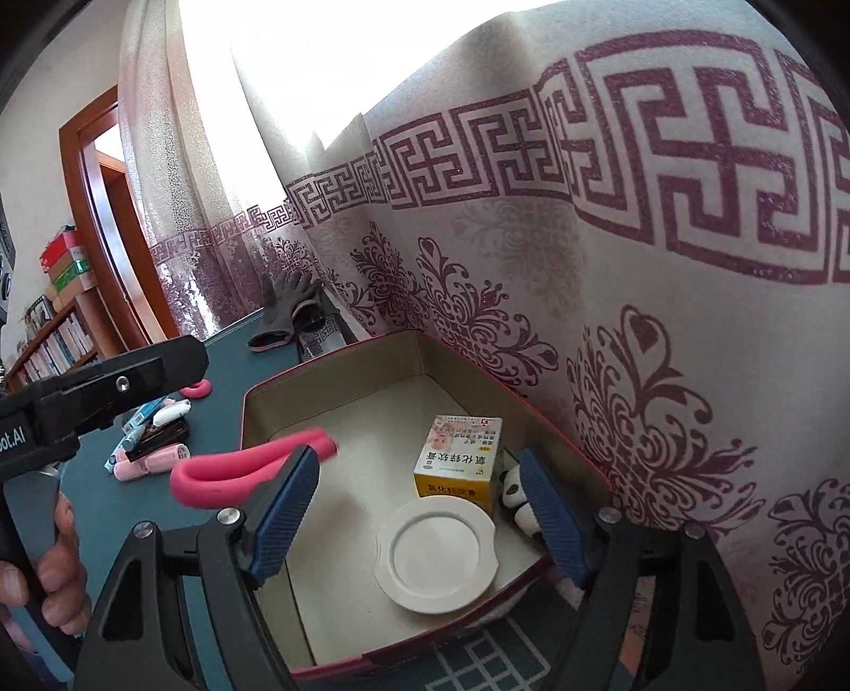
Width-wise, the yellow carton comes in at 4.7 cm.
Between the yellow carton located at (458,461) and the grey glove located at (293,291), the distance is 51.0 cm.
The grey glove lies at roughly 57.5 cm from the camera.
